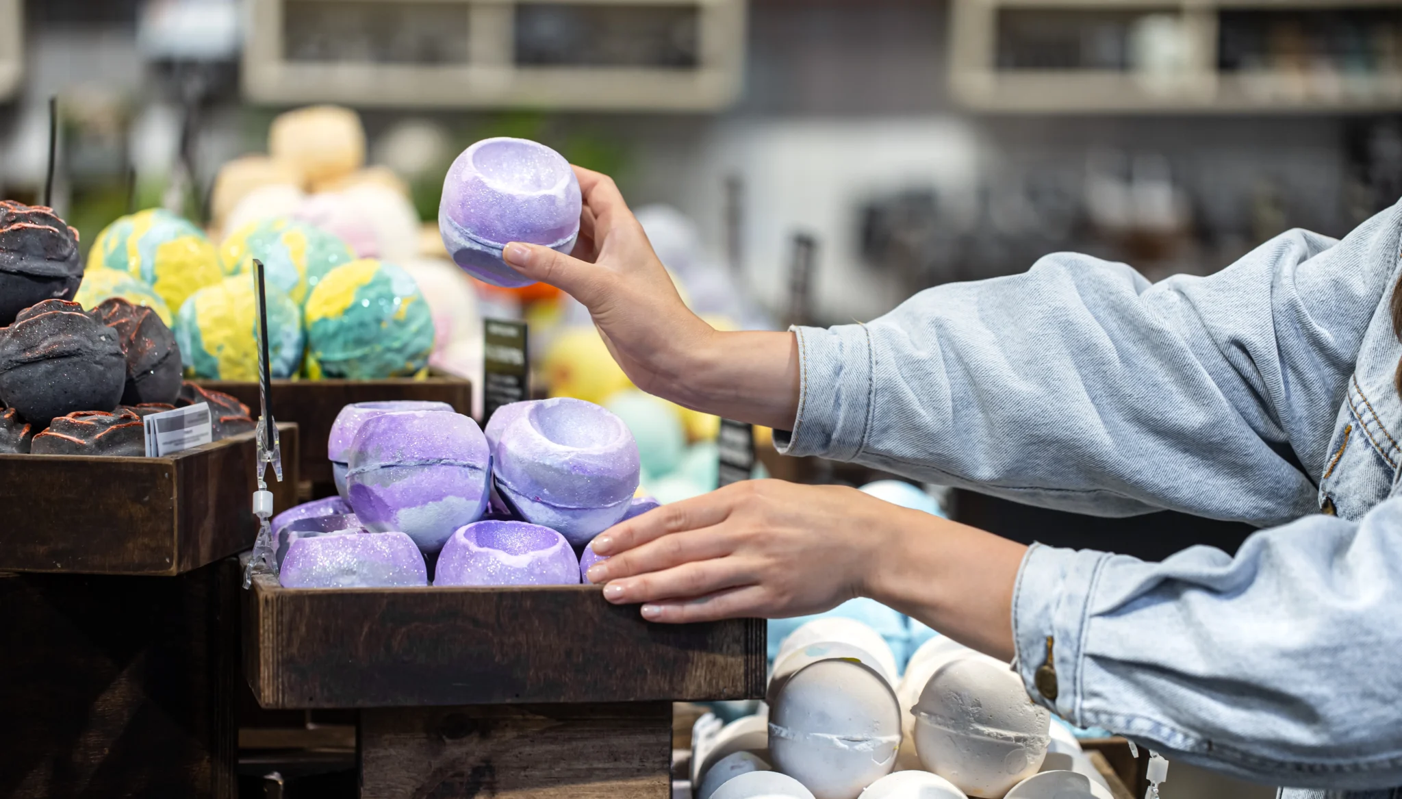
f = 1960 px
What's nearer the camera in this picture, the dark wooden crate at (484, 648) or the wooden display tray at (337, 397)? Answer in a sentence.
In the depth comparison of the dark wooden crate at (484, 648) and the wooden display tray at (337, 397), the closer one is the dark wooden crate.
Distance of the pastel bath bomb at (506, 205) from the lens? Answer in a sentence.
The pastel bath bomb at (506, 205) is at a depth of 1081 mm.
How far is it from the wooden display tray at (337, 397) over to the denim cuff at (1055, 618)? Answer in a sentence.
A string stretched from the wooden display tray at (337, 397) to the denim cuff at (1055, 618) would measure 533 mm.
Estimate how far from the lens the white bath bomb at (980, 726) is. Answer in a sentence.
In camera coordinates, the white bath bomb at (980, 726) has a depth of 1064 mm.
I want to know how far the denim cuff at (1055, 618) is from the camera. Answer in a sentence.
The denim cuff at (1055, 618) is at a depth of 898 mm.
